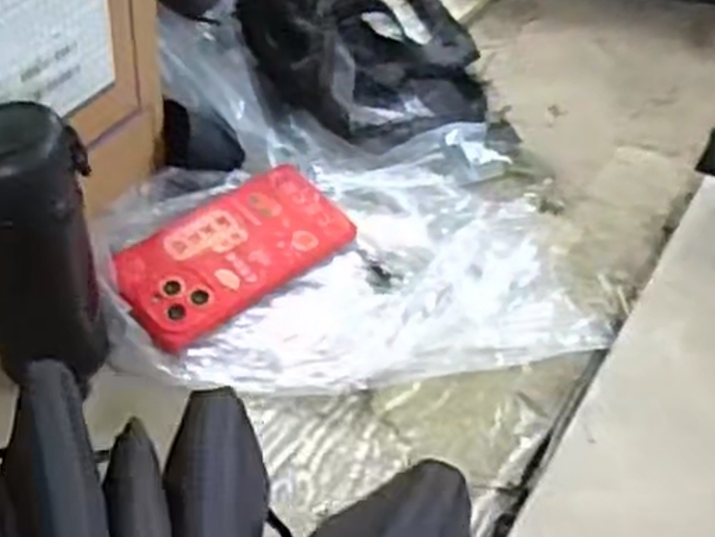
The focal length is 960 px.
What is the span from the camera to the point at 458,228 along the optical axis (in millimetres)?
655

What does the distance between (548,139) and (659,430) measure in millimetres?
284

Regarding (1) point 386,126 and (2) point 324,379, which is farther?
(1) point 386,126

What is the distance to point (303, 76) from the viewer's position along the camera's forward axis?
0.721 metres

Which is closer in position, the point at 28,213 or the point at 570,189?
the point at 28,213

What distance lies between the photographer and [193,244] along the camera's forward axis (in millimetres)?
607

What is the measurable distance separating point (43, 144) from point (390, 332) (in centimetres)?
23.3

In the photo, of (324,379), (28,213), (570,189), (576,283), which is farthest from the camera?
(570,189)

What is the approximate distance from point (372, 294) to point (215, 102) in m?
0.178

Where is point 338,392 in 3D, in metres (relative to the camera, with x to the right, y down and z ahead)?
(-0.012, 0.070, 0.551)

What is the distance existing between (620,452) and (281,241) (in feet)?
0.783

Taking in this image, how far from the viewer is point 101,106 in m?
0.584

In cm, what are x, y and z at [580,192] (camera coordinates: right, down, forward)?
(15.7, -5.5, 71.7)

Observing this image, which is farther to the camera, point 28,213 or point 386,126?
point 386,126

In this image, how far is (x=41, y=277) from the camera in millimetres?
508

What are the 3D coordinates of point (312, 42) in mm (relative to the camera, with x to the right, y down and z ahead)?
(-35, -172, 733)

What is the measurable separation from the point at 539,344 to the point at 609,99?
0.967 ft

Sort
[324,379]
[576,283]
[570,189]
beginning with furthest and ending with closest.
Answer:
[570,189] > [576,283] > [324,379]

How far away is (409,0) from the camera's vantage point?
0.887 m

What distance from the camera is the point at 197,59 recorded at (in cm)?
67.1

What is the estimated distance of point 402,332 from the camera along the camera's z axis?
22.88 inches

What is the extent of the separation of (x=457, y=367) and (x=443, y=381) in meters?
0.013

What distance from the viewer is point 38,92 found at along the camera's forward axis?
51.9 centimetres
